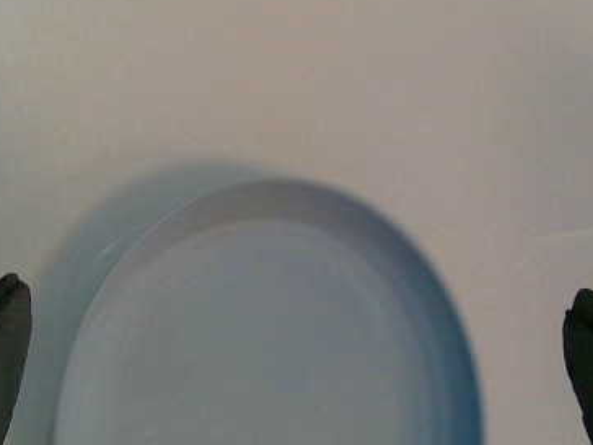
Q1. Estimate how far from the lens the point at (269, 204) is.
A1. Around 301 millimetres.

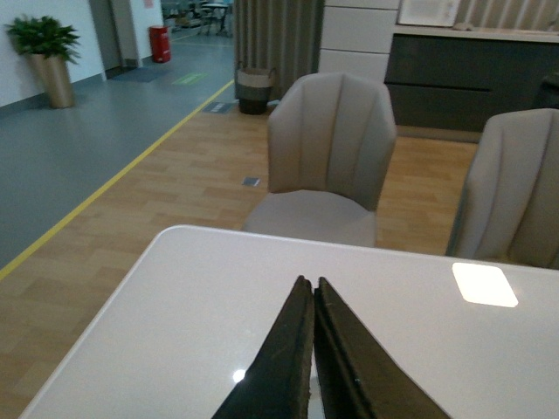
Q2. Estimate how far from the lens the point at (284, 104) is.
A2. Around 1112 millimetres.

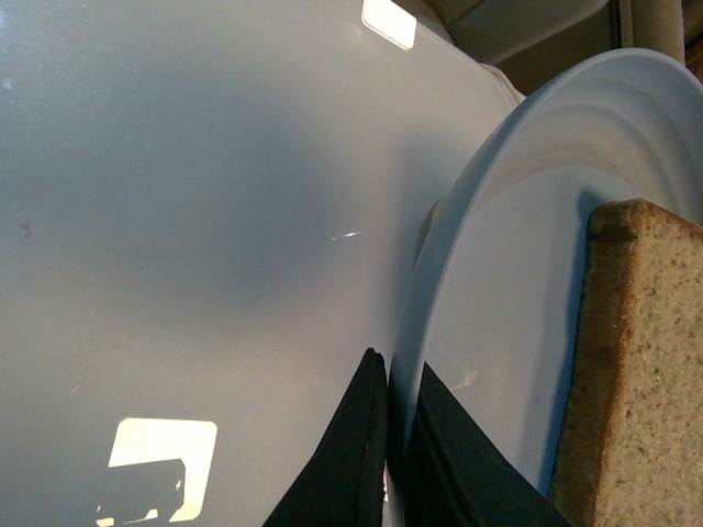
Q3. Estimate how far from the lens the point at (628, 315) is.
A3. Around 137 millimetres.

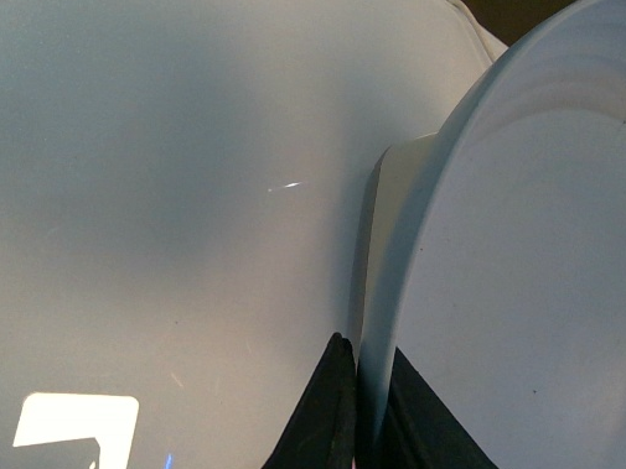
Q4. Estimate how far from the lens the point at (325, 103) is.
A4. Around 460 millimetres.

